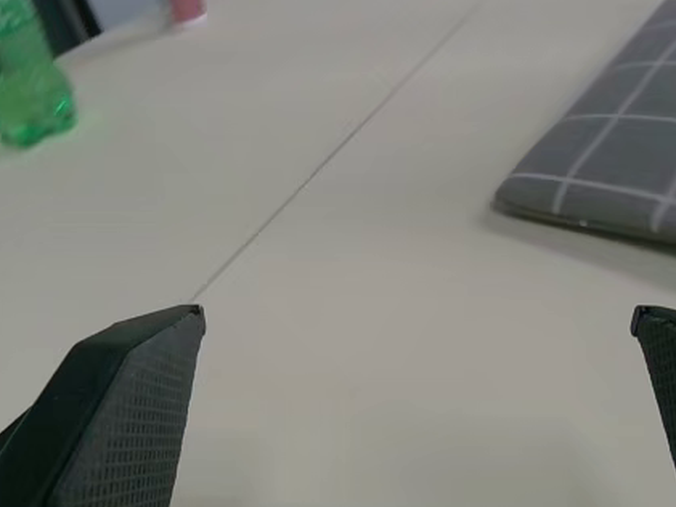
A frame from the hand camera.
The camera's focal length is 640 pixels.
Taking 10 centimetres as the threshold, is the point at 411,158 beyond it from the camera? (Y/N) Y
Depth order question: does the point at 61,440 come after the point at 657,145 going away from the camera? (Y/N) N
Is the point at 47,397 or is the point at 463,228 the farther one from the camera? the point at 463,228
Between the point at 61,440 and the point at 411,158, how far is it? 24.2 centimetres
